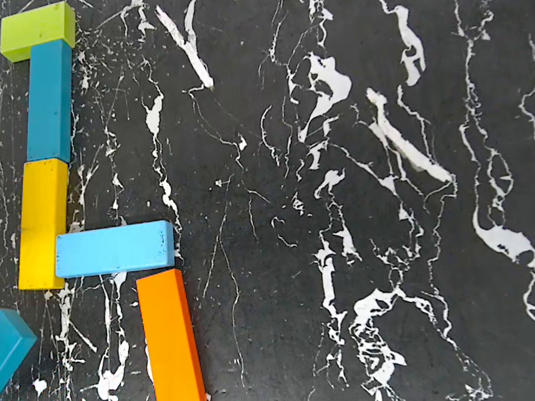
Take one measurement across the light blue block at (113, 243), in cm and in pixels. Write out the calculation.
Actual size ≈ 2.9 cm
Edges: (111, 228), (117, 272)
Size in the image = sqrt((117 - 111)^2 + (272 - 228)^2) = 44 px
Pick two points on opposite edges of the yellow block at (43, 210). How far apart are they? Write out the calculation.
Actual size ≈ 9.0 cm
Edges: (40, 289), (46, 160)
Size in the image = sqrt((46 - 40)^2 + (289 - 160)^2) = 129 px
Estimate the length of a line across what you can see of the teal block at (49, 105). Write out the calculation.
Actual size ≈ 8.8 cm
Edges: (48, 159), (51, 42)
Size in the image = sqrt((51 - 48)^2 + (159 - 42)^2) = 117 px
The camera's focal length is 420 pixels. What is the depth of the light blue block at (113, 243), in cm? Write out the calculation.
Distance = focal length * actual size / size in the image = 420 * 2.9 / 44 = 27.7 cm
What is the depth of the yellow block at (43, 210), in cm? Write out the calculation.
Distance = focal length * actual size / size in the image = 420 * 9.0 / 129 = 29.3 cm
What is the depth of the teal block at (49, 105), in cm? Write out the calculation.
Distance = focal length * actual size / size in the image = 420 * 8.8 / 117 = 31.6 cm
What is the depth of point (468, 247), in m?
0.241
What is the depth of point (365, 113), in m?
0.266
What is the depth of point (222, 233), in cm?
28.3
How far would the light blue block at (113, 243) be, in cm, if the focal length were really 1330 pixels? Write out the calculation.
Distance = focal length * actual size / size in the image = 1330 * 2.9 / 44 = 87.7 cm
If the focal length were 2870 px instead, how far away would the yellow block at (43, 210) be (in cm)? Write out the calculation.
Distance = focal length * actual size / size in the image = 2870 * 9.0 / 129 = 200.2 cm
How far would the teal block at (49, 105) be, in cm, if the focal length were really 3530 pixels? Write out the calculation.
Distance = focal length * actual size / size in the image = 3530 * 8.8 / 117 = 265.5 cm
